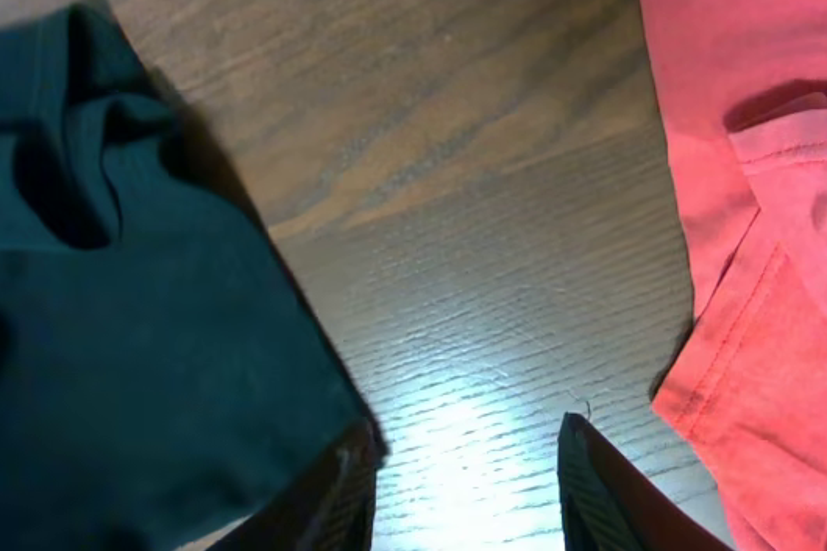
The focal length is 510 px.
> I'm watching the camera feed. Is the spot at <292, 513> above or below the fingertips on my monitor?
Below
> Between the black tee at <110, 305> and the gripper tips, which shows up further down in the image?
The gripper tips
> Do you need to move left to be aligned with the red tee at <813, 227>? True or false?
False
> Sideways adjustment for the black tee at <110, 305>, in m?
Left: 0.183 m
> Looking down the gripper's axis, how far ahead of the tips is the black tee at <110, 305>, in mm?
154 mm
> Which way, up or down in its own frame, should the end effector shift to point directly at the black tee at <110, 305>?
Down
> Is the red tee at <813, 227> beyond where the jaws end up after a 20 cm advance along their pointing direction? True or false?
False
